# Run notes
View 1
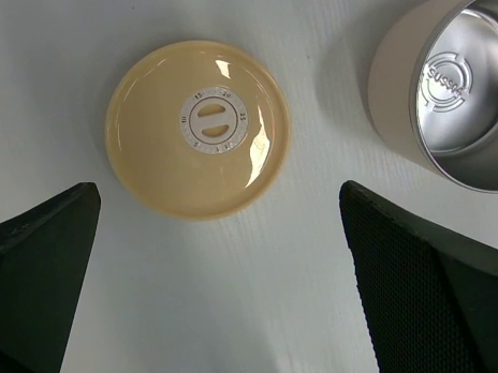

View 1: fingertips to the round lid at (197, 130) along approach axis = 90mm
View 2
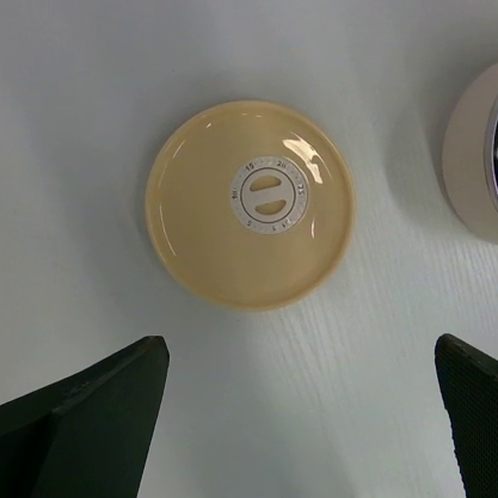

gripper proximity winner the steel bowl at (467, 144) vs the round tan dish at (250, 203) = The round tan dish
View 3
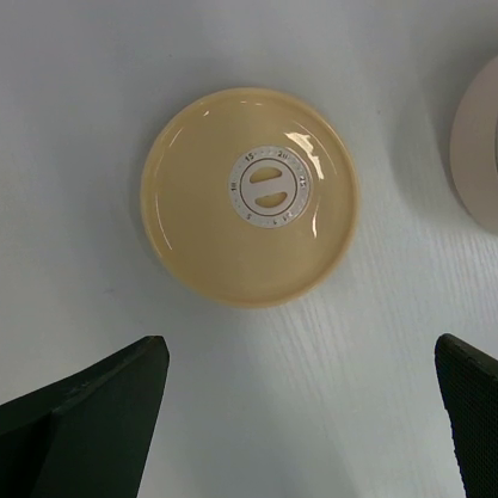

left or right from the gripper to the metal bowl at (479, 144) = Right
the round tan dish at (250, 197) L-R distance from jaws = 26mm left
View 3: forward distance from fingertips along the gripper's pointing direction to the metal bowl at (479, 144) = 119mm
